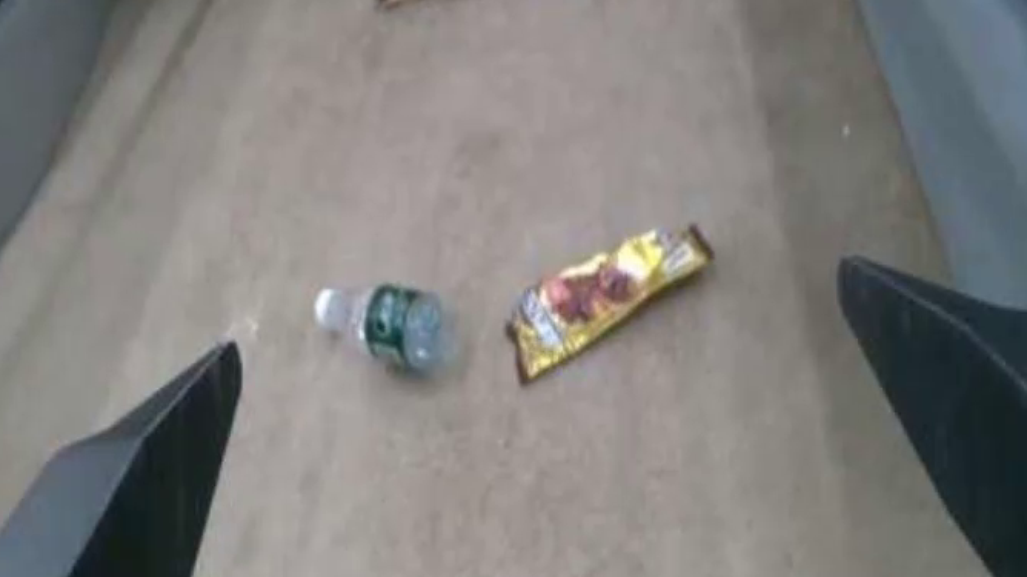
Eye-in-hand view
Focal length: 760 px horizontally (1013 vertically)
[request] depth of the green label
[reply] That's 73.0 cm.
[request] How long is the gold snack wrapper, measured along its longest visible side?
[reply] 20.2 cm, roughly.
